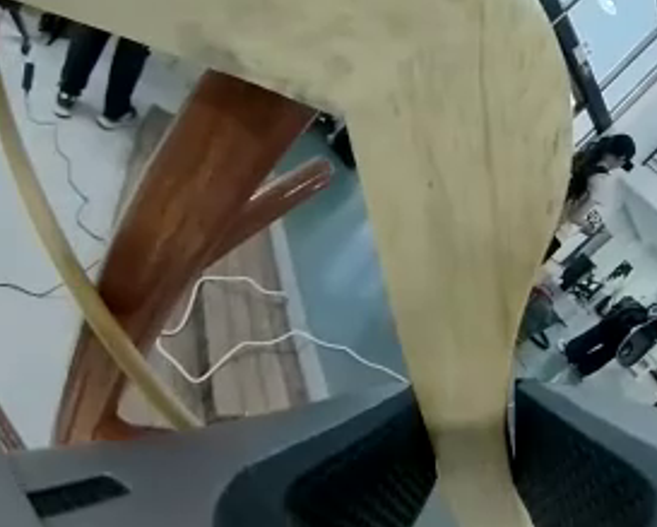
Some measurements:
> Camera distance of the point at (626, 309)? (in m) A rough figure will do. Return JSON.
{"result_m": 2.5}
> What's the distance to the point at (431, 417) from the camera position? (in m) A rough figure will do. Return JSON.
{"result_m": 0.1}
> Does the point at (612, 49) appear closer to the camera than the point at (521, 456) in this picture? Return JSON.
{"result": false}
> If I'm looking through this camera, how far away is the point at (605, 27)? (in m) A rough figure will do. Return JSON.
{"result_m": 2.8}
> Estimate how far from the lens the point at (583, 30) is. (in m) A rough figure will do. Return JSON.
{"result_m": 2.8}
> How distant is the point at (605, 27) from the point at (521, 456)? (in m) A rough figure will do. Return JSON.
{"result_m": 4.9}
